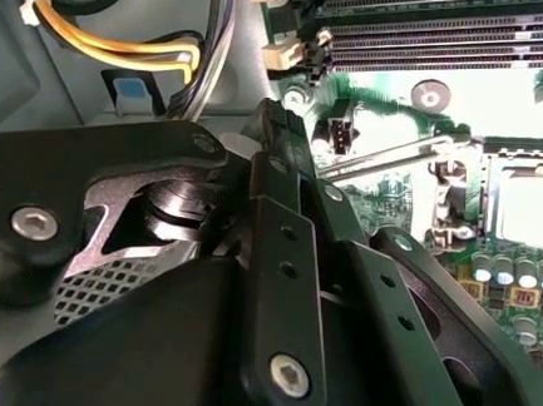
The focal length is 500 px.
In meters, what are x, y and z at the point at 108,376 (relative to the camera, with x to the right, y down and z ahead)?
(-0.020, 0.021, 0.060)

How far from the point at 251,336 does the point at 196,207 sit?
0.052 m

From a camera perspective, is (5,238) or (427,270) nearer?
(5,238)

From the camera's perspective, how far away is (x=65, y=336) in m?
0.063

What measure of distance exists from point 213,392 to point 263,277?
20mm

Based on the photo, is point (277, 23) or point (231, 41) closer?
point (277, 23)

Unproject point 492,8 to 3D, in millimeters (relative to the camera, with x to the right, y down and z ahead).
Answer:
(58, -51, 130)

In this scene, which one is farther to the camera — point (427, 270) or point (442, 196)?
point (442, 196)

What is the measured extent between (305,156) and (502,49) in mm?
59

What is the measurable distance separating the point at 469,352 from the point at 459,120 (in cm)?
8.0

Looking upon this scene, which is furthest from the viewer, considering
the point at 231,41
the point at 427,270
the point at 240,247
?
the point at 231,41

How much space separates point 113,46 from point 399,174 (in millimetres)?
108

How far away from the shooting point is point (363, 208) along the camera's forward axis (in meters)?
0.197

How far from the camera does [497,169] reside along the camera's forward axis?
0.160 metres

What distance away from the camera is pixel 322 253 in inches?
4.47

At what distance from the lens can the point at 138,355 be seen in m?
0.065

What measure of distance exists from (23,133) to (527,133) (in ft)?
0.458

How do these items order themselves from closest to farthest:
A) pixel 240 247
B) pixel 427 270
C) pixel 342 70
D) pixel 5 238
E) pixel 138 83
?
pixel 5 238 < pixel 240 247 < pixel 427 270 < pixel 342 70 < pixel 138 83

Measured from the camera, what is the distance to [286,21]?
0.129 metres

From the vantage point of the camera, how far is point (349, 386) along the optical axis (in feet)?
0.255

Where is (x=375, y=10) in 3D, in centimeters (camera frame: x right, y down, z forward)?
(3.0, -5.5, 14.1)

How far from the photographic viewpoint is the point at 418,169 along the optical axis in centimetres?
17.1

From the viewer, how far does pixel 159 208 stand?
112 mm
